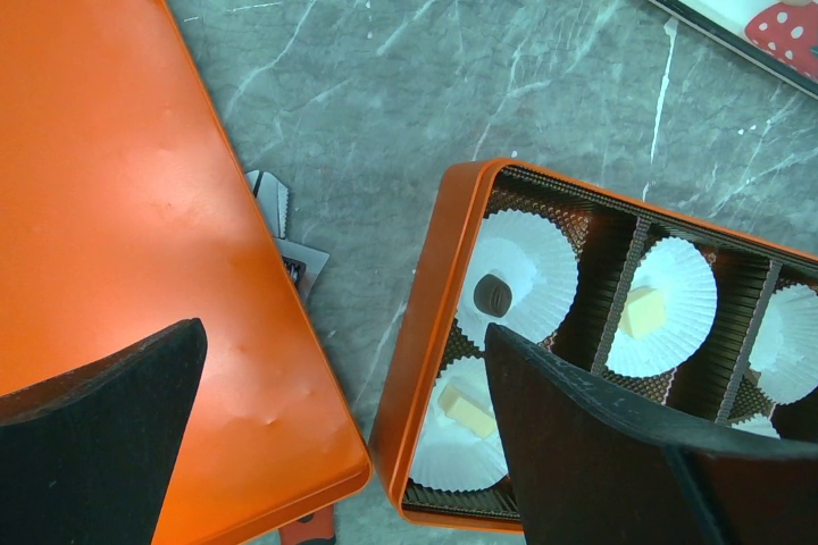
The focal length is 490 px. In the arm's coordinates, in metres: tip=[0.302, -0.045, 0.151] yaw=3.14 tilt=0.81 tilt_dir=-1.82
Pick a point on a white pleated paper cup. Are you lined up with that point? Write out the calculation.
White pleated paper cup: pixel (673, 271)
Where the gripper would land if lowered straight down: (296, 283)
Error right in the picture ≈ 0.242 m
Error up in the picture ≈ 0.003 m
Picture right, in the arm's axes = (cos(yaw), sin(yaw)) = (cos(3.14), sin(3.14)) = (-1.000, 0.002)
Picture up, in the arm's axes = (-sin(yaw), cos(yaw)) = (-0.002, -1.000)
Move = error right × picture right + error up × picture up = 0.242 × (-1.000, 0.002) + 0.003 × (-0.002, -1.000) = (-0.242, -0.003) m
Target = tip + move = (0.302, -0.045) + (-0.242, -0.003) = (0.060, -0.048) m
Distance to move = √((-0.242)² + (-0.003)²) = 0.242 m
Lined up (within 0.02 m)? 0.242 ≥ 0.02, so no
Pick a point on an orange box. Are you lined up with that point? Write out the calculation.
Orange box: pixel (74, 227)
Where the gripper would land if lowered straight down: (296, 283)
Error right in the picture ≈ -0.112 m
Error up in the picture ≈ 0.030 m
Picture right, in the arm's axes = (cos(yaw), sin(yaw)) = (cos(3.14), sin(3.14)) = (-1.000, 0.002)
Picture up, in the arm's axes = (-sin(yaw), cos(yaw)) = (-0.002, -1.000)
Move = error right × picture right + error up × picture up = -0.112 × (-1.000, 0.002) + 0.030 × (-0.002, -1.000) = (0.112, -0.030) m
Target = tip + move = (0.302, -0.045) + (0.112, -0.030) = (0.414, -0.075) m
Distance to move = √(0.112² + (-0.030)²) = 0.116 m
Lined up (within 0.02 m)? 0.116 ≥ 0.02, so no
